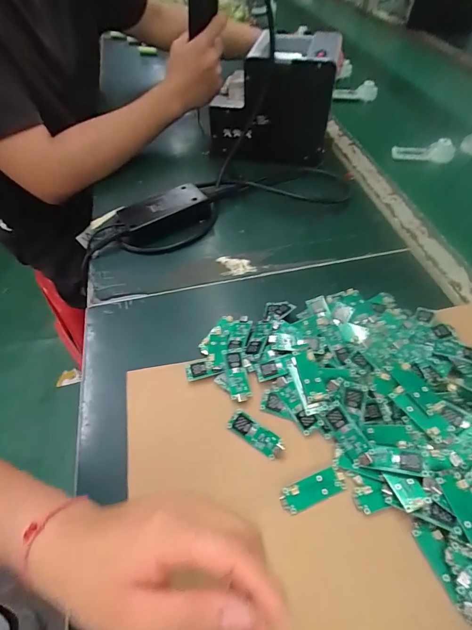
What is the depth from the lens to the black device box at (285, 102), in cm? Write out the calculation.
Edge pixels: (208, 105), (331, 105)
True size parallel to the image plane: about 19.2 cm
Size in the image = 331 - 208 = 123 px
Focal length: about 350 px
Depth = focal length * true size / size in the image = 350 * 19.2 / 123 = 54.6 cm
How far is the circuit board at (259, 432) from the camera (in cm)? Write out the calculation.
Edge pixels: (230, 417), (282, 453)
True size parallel to the image plane: about 5.3 cm
Size in the image = sqrt((282 - 230)^2 + (453 - 417)^2) = 63 px
Depth = focal length * true size / size in the image = 350 * 5.3 / 63 = 29.4 cm
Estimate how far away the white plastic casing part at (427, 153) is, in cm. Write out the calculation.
Edge pixels: (393, 159), (455, 148)
True size parallel to the image plane: about 10.5 cm
Size in the image = sqrt((455 - 393)^2 + (159 - 148)^2) = 63 px
Depth = focal length * true size / size in the image = 350 * 10.5 / 63 = 58.3 cm
